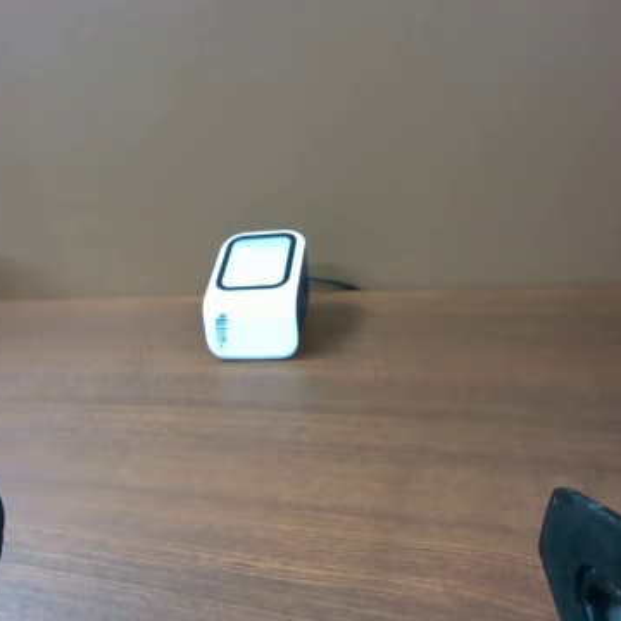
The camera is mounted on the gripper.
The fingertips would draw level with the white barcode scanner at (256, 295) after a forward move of 40 centimeters.
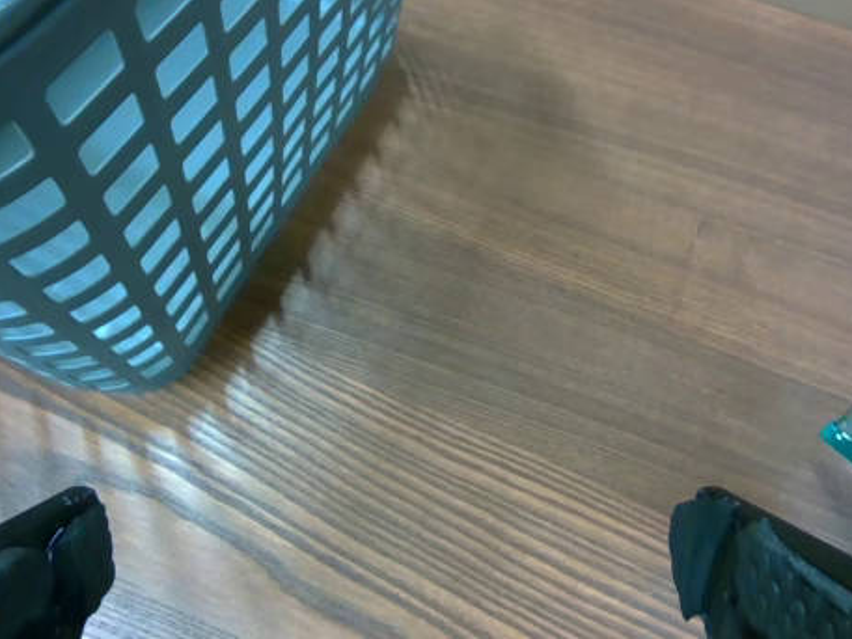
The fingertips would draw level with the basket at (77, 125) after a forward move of 10 centimeters.
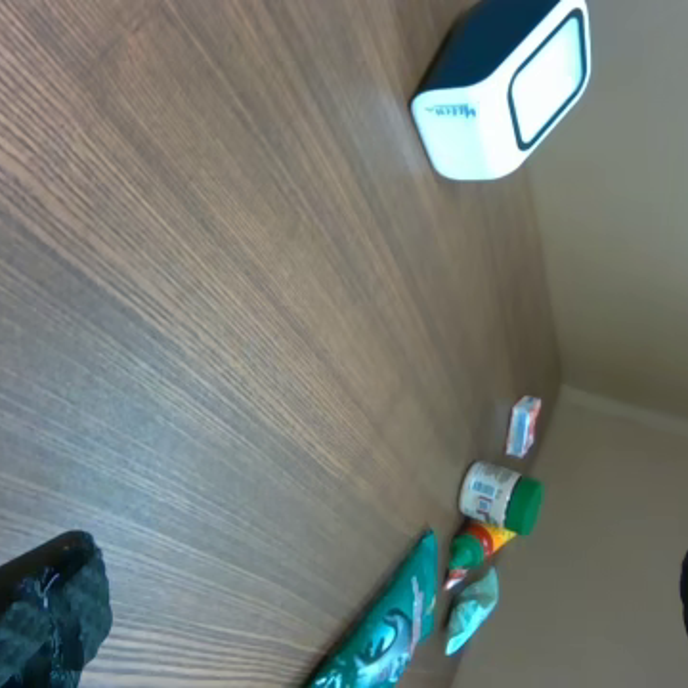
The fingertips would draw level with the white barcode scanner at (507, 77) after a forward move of 37 centimeters.
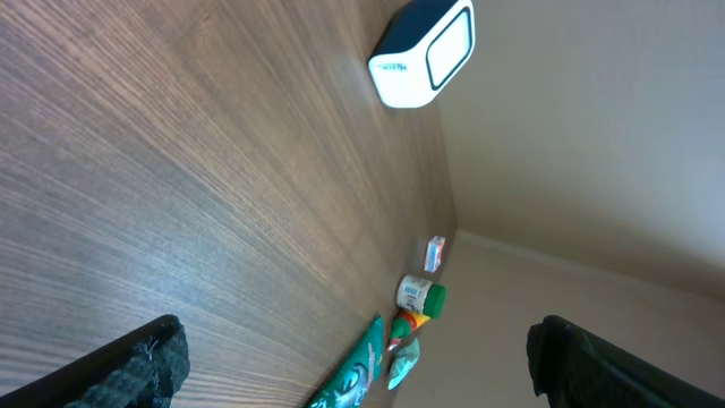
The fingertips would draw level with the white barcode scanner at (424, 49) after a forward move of 36 centimeters.
